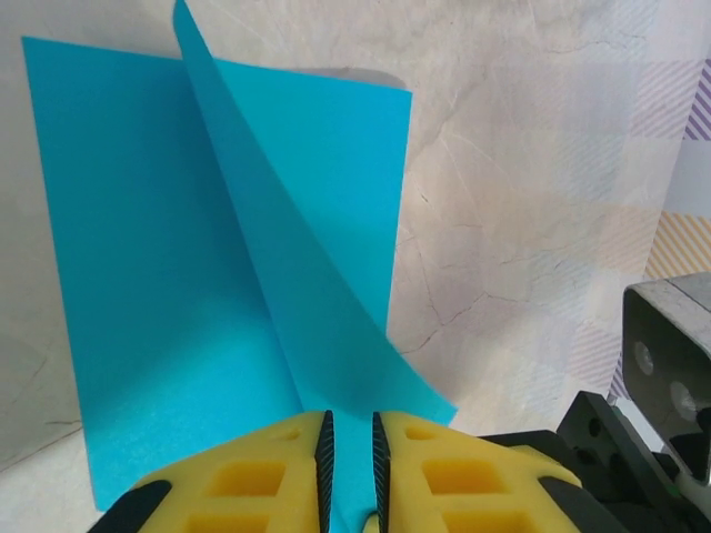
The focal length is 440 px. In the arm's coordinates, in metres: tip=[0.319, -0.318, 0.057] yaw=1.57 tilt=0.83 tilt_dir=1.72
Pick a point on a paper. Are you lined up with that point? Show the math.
Paper: pixel (176, 282)
Going straight down, the gripper lands at: (255, 371)
Error right in the picture ≈ -0.016 m
Error up in the picture ≈ 0.030 m
Picture right, in the arm's axes = (cos(yaw), sin(yaw)) = (cos(1.57), sin(1.57)) = (0.001, 1.000)
Picture up, in the arm's axes = (-sin(yaw), cos(yaw)) = (-1.000, 0.001)
Move = error right × picture right + error up × picture up = -0.016 × (0.001, 1.000) + 0.030 × (-1.000, 0.001) = (-0.030, -0.016) m
New position = tip + move = (0.319, -0.318) + (-0.030, -0.016) = (0.289, -0.334) m
Length of the move = √((-0.030)² + (-0.016)²) = 0.034 m
Lined up (within 0.02 m)? 0.034 ≥ 0.02, so no
